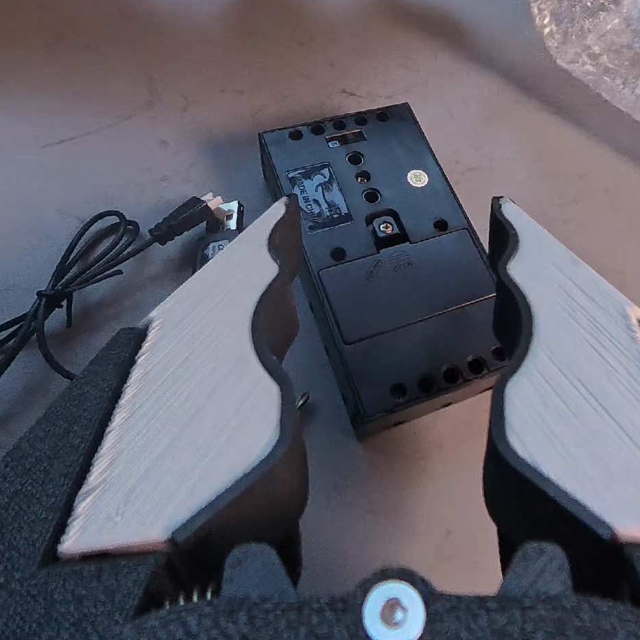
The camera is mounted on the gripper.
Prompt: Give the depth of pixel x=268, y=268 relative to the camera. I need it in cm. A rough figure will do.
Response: 11 cm

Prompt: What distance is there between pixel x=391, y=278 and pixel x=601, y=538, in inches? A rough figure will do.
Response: 4 in

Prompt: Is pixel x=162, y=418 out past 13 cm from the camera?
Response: no

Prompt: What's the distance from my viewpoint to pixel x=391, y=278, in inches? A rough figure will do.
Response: 7 in

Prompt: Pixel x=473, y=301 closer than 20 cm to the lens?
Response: yes

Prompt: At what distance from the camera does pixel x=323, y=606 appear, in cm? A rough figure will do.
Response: 6 cm

